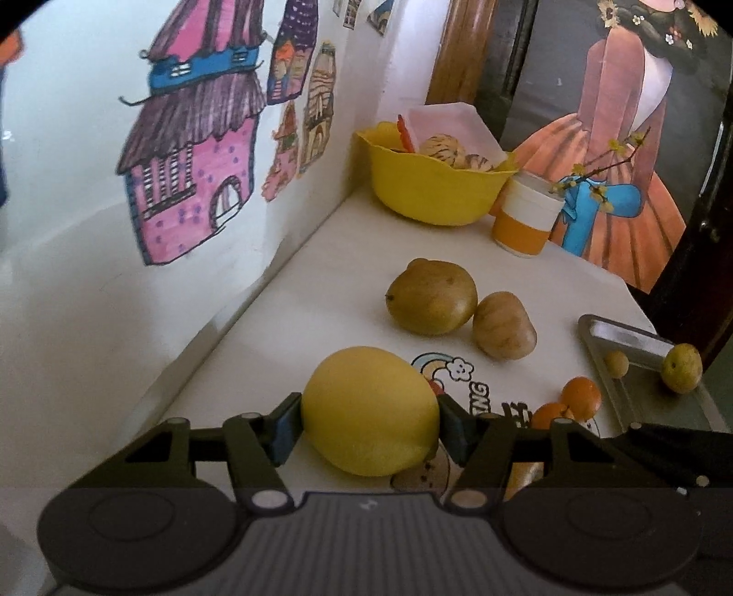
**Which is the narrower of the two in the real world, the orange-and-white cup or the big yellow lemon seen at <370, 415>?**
the big yellow lemon

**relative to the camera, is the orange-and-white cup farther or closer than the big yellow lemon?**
farther

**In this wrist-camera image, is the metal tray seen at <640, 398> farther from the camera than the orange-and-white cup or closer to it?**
closer

